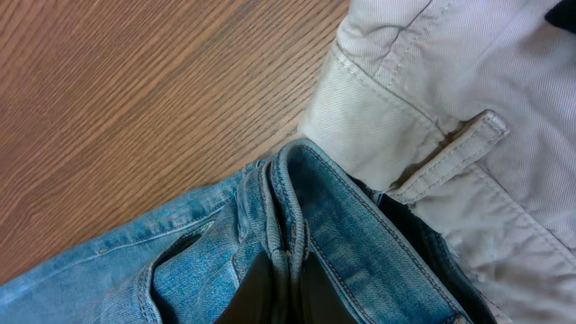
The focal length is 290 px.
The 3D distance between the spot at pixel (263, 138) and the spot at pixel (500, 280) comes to six inches.
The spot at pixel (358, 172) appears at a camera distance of five inches.
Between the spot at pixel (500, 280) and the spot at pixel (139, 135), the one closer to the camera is the spot at pixel (500, 280).
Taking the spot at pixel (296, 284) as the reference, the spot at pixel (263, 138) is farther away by four inches.
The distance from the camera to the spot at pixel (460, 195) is five inches.
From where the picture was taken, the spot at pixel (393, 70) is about four inches away.
